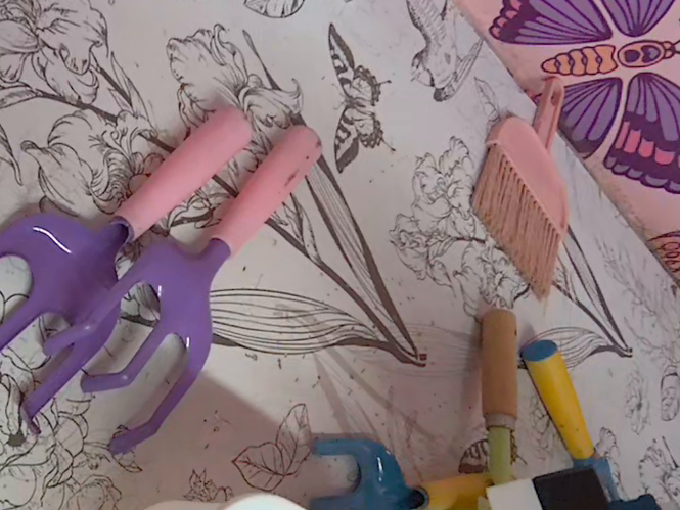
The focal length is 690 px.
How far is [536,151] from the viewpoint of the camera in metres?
0.666

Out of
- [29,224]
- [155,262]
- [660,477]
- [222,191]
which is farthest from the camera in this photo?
[660,477]

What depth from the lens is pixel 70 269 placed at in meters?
0.307

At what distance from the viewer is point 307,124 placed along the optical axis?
467mm

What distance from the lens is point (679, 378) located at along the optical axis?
2.792 ft

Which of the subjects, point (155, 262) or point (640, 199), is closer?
point (155, 262)

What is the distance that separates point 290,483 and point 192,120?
20.7 cm

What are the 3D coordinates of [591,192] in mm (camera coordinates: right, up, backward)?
(217, 53, -754)

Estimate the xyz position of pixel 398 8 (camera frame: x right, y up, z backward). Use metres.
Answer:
(0.035, 0.172, -0.562)

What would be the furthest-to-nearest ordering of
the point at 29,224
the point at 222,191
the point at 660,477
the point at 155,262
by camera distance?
the point at 660,477 → the point at 222,191 → the point at 155,262 → the point at 29,224

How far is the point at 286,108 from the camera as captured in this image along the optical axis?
0.455m

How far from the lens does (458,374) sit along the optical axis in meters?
0.554

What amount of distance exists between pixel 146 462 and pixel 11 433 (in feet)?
0.251

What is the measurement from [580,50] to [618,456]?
338 mm

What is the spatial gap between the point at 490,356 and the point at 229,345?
0.236 meters

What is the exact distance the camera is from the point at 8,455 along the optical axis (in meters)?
0.278

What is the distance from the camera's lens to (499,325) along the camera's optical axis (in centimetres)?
57.2

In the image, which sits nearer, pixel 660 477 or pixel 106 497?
pixel 106 497

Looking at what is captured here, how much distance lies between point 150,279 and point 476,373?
1.030 feet

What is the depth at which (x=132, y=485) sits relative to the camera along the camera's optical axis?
1.070 ft

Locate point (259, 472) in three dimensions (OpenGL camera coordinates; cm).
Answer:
(-4.7, -11.6, -39.2)

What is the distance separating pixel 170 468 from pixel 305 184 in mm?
194

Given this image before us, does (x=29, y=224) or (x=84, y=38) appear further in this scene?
(x=84, y=38)
